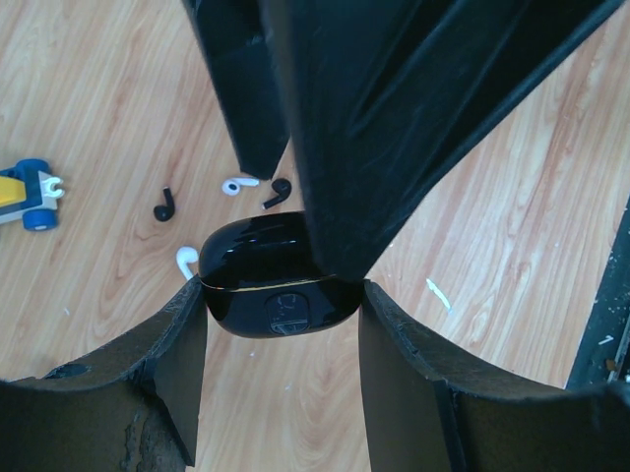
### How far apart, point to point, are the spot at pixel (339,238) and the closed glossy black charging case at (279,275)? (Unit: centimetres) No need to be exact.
4

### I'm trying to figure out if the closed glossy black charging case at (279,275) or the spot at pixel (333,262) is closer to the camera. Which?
spot at pixel (333,262)

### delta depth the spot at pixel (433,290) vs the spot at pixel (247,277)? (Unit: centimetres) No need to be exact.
22

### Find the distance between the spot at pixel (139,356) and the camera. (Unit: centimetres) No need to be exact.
8

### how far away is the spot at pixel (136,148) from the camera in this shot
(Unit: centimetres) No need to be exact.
38

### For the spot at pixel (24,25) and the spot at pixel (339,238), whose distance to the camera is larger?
spot at pixel (24,25)

